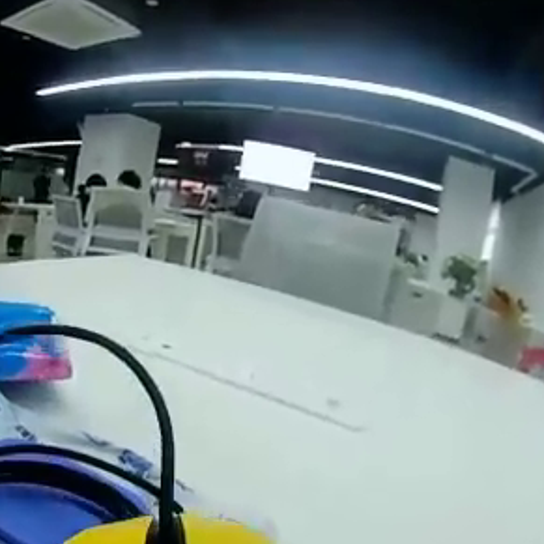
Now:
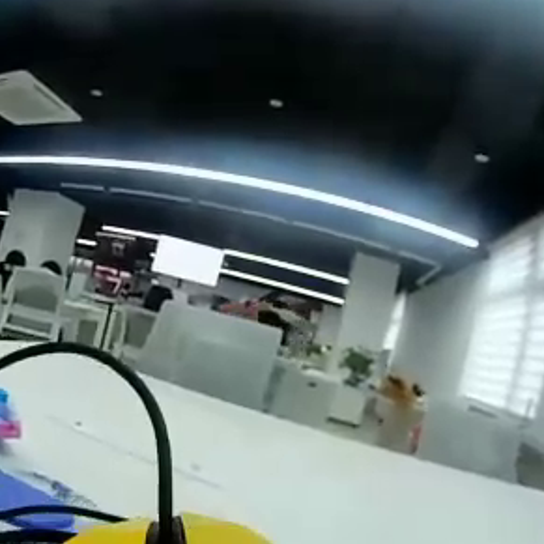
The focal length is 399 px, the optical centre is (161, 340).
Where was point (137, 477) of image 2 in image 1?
[260, 416]
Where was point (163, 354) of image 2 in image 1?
[263, 263]
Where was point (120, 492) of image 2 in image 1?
[235, 447]
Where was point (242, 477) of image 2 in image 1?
[404, 407]
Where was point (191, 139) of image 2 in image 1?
[262, 41]
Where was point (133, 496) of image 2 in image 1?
[258, 453]
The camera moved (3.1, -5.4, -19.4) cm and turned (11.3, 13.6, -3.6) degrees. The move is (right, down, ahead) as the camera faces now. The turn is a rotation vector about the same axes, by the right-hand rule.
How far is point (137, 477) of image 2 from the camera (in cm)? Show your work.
In image 1: (260, 416)
Lens distortion: too large to triangulate
Depth by eye ≈ 47.6 cm
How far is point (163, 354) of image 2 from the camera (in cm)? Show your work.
In image 1: (263, 263)
Lens distortion: small
Corrected for the turn = (263, 263) rotated by (-11.3, -13.6, 3.6) degrees = (167, 347)
Shift in y = 347 - 354 = -7 px, too small to triangulate
Depth by eye ≈ 135.4 cm
